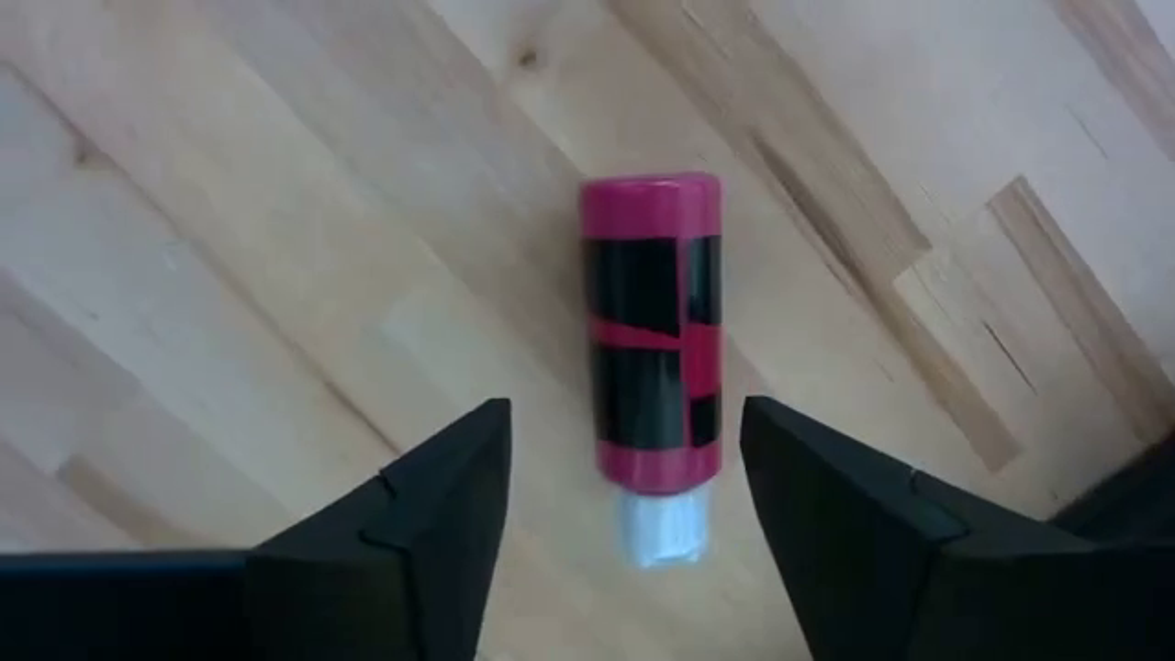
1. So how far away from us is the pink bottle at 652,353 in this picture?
Looks like 137 mm.
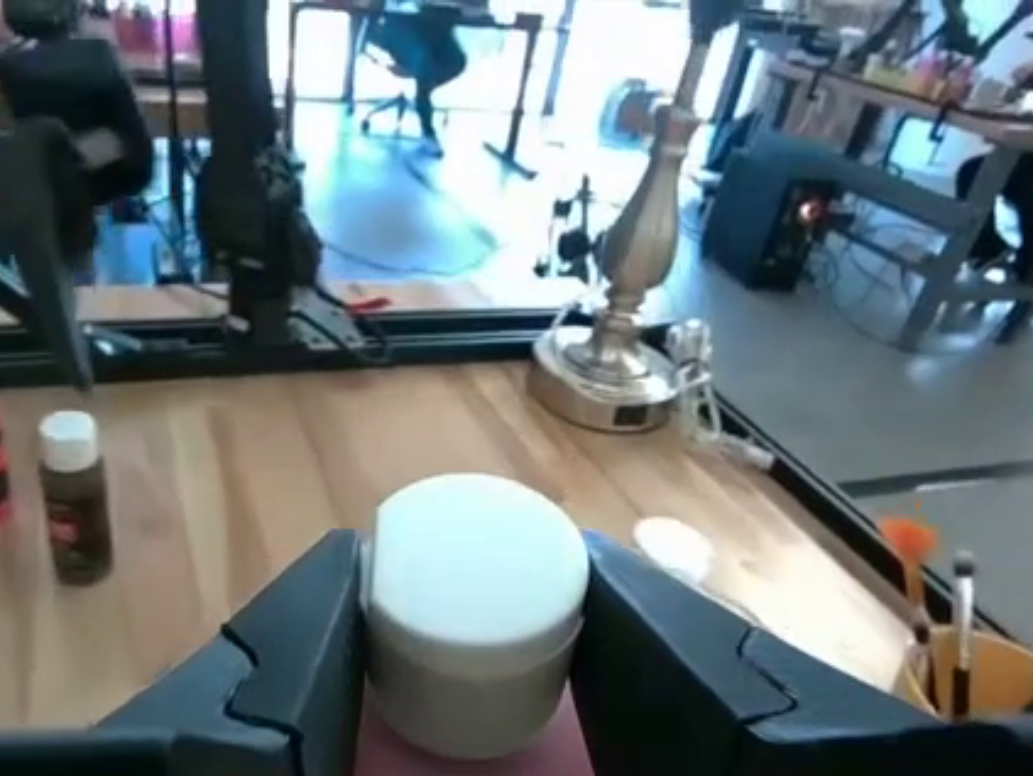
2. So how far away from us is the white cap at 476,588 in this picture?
Looks like 87 mm.
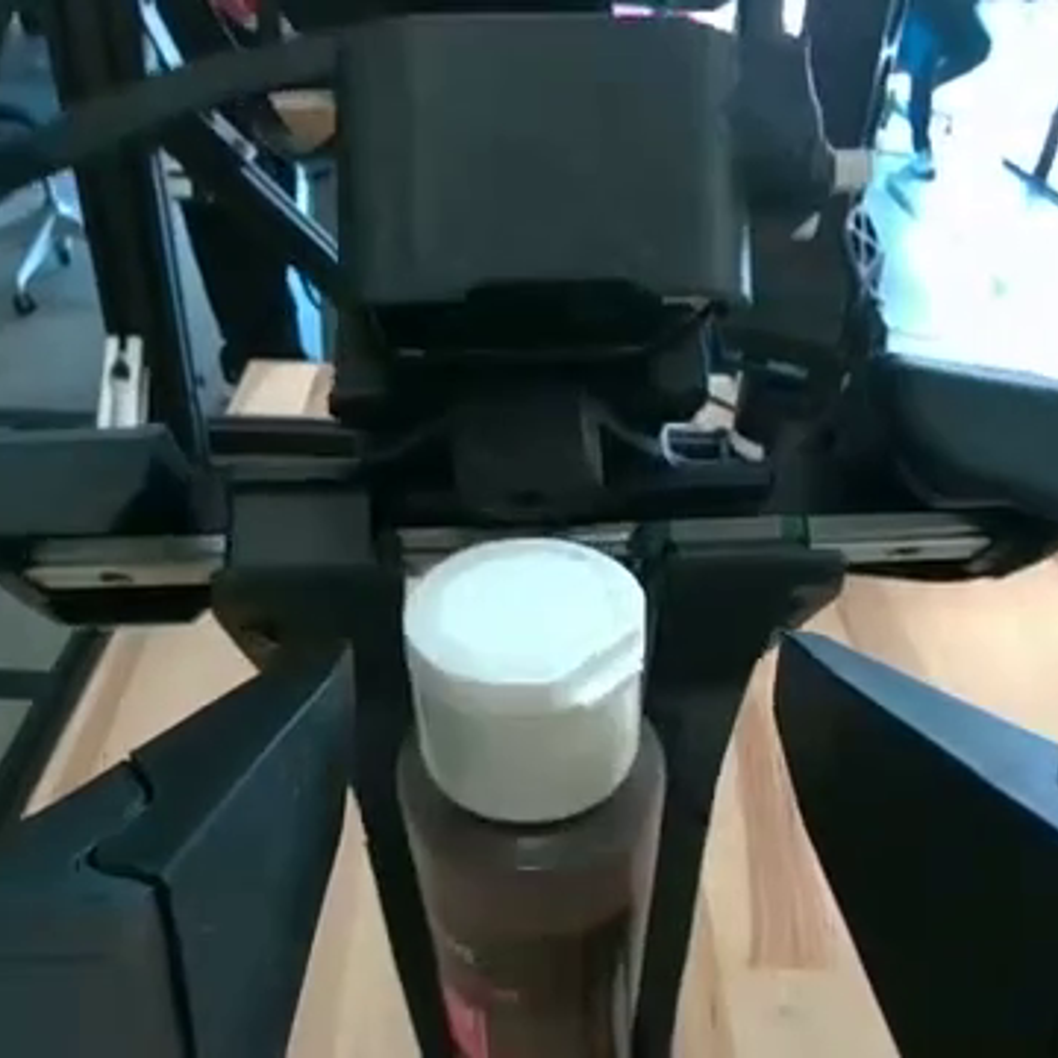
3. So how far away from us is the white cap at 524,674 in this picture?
Looks like 98 mm.
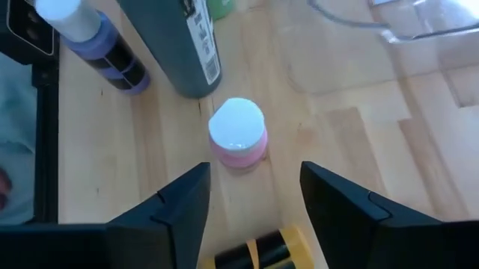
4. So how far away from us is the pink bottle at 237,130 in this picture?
Looks like 114 mm.
